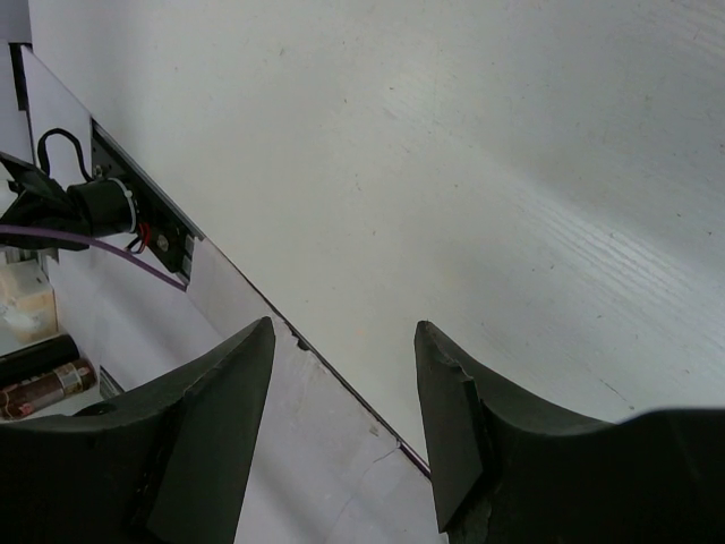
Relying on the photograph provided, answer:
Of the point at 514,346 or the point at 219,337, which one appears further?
the point at 219,337

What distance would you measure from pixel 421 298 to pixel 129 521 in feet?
0.824

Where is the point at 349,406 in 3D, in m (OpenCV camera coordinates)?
(-0.012, 0.110, 0.382)

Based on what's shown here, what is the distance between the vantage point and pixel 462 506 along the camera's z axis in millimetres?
85

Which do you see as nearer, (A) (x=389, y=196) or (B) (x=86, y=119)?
(A) (x=389, y=196)

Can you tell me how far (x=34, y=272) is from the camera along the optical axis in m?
0.894

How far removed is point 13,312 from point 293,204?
32.12 inches

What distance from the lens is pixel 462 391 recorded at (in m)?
0.088

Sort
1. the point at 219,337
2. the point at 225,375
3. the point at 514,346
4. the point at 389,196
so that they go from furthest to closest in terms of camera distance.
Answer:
the point at 219,337, the point at 389,196, the point at 514,346, the point at 225,375

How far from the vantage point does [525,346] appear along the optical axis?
26.3 cm

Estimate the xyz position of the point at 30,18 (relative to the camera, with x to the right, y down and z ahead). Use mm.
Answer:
(-457, -357, 604)

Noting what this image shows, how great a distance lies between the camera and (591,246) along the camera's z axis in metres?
0.223

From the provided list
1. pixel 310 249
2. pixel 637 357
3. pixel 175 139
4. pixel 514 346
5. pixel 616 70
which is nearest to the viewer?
pixel 616 70

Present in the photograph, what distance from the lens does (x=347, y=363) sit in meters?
0.372

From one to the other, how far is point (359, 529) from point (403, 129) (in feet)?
1.259

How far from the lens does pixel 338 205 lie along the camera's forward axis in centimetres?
32.4

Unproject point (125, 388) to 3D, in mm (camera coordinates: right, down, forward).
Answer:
(-434, 200, 804)

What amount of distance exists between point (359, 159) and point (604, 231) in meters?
0.157

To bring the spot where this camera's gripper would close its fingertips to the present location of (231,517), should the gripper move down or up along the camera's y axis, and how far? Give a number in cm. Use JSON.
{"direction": "down", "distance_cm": 3.9}

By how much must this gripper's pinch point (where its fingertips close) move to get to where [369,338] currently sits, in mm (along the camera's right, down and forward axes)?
(12, 30, 196)

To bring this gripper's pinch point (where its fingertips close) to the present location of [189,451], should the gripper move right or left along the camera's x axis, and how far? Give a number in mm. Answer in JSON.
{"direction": "left", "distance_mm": 24}

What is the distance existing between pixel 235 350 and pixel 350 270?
227mm

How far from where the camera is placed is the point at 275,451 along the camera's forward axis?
1.645ft

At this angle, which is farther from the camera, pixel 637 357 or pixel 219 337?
pixel 219 337

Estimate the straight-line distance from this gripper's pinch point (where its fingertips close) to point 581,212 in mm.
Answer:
144

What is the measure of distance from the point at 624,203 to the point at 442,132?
0.103 m

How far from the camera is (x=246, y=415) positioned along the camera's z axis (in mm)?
114
